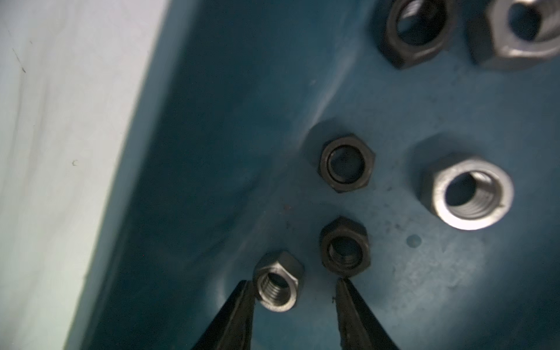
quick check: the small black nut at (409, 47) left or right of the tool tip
Right
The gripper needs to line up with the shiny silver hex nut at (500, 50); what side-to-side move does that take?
Right by 65 millimetres
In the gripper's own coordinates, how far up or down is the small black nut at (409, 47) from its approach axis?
Up by 94 millimetres
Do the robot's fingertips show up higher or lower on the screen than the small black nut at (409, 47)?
Lower
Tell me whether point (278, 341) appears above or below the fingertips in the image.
Below
